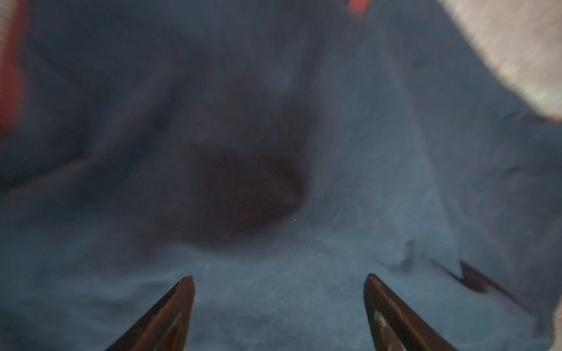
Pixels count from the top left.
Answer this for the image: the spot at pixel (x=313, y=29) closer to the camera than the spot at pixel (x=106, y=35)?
no
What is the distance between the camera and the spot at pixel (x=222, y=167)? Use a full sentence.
Measured from the camera, the spot at pixel (x=222, y=167) is 15.6 cm away.
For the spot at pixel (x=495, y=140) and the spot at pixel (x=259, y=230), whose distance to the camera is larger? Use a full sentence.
Between the spot at pixel (x=495, y=140) and the spot at pixel (x=259, y=230), the greater distance from the camera belongs to the spot at pixel (x=495, y=140).
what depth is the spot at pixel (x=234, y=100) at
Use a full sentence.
Relative to the camera, the spot at pixel (x=234, y=100) sits at a depth of 15.6 cm.
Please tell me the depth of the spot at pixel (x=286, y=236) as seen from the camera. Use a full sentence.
The range from the camera to the spot at pixel (x=286, y=236) is 17.2 cm.
